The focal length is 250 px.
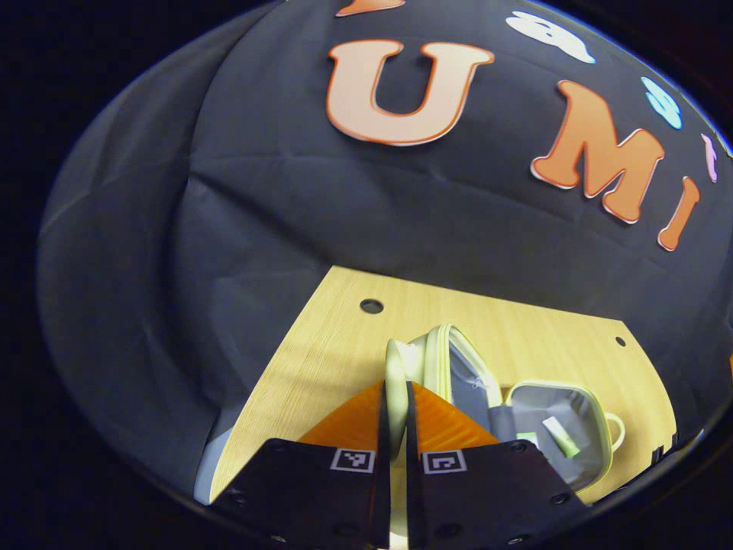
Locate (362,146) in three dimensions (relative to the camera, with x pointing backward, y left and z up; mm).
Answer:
(-458, 18, 312)

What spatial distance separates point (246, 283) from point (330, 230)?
31.4 centimetres

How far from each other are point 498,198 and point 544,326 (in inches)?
17.56

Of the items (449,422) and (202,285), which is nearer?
(449,422)

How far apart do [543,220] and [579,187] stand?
0.14 m

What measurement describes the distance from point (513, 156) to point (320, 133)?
1.378 ft

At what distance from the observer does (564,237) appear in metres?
0.47

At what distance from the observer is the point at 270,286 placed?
70.5 centimetres

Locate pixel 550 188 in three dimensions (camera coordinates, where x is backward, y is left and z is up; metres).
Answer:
(-0.401, -0.402, 0.228)

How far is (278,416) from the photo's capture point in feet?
0.99

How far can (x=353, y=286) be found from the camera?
660 millimetres

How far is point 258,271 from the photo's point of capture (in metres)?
0.68

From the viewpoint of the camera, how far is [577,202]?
0.40 metres

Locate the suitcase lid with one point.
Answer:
(395, 374)

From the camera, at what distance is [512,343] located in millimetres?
507

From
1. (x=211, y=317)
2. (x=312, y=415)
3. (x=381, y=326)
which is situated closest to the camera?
(x=312, y=415)

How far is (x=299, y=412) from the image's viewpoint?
0.32m
